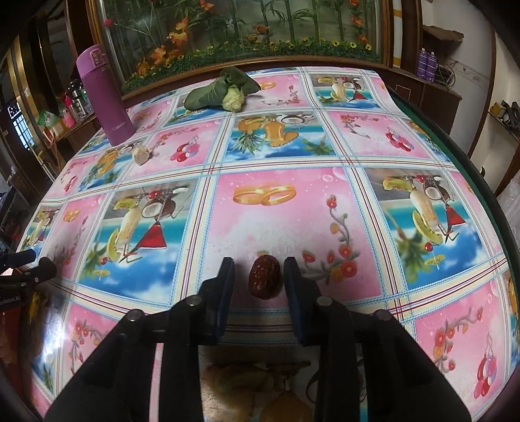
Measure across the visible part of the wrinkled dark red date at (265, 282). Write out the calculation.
True size ≈ 2.8 cm
Edge pixels: (265, 254), (265, 300)
Size in pixels = 300 − 254 = 46 px
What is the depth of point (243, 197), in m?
0.171
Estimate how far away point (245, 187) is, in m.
0.179
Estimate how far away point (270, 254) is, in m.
0.135
